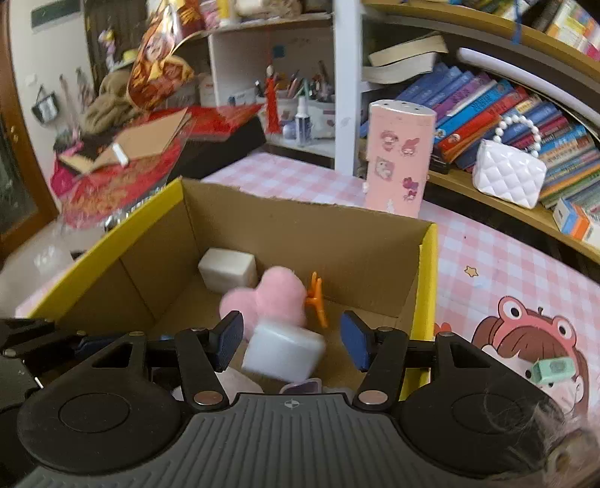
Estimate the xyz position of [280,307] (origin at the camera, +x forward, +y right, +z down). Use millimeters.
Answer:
(226, -7, 47)

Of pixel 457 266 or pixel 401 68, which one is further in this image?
pixel 401 68

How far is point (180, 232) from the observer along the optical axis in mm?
279

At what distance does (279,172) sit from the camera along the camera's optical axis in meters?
0.523

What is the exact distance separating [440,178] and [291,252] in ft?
1.061

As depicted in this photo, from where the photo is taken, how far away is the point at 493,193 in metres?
0.360

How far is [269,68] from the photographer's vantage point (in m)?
0.448

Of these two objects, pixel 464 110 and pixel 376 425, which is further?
pixel 464 110

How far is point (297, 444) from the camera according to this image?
0.043m

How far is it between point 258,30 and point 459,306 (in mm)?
824

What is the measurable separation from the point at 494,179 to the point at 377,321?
312 millimetres

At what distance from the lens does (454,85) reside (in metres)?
0.363

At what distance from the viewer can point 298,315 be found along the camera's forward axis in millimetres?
231

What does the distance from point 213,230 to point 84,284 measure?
143 millimetres

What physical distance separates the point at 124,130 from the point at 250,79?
43.3 cm

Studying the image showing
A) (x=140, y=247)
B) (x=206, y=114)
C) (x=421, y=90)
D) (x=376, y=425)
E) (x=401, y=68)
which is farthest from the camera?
(x=206, y=114)

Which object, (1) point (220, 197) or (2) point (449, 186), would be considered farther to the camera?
(2) point (449, 186)

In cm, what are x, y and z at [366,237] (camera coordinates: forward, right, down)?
(21.3, 6.0, -0.9)

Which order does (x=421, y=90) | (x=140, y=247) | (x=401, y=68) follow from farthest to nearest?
(x=421, y=90) > (x=401, y=68) > (x=140, y=247)

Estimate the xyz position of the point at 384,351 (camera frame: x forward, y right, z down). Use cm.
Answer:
(7.8, 2.9, 3.1)

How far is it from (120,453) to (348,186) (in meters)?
0.479

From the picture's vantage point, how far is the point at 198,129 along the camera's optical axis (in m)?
0.586

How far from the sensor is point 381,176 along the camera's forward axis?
348mm
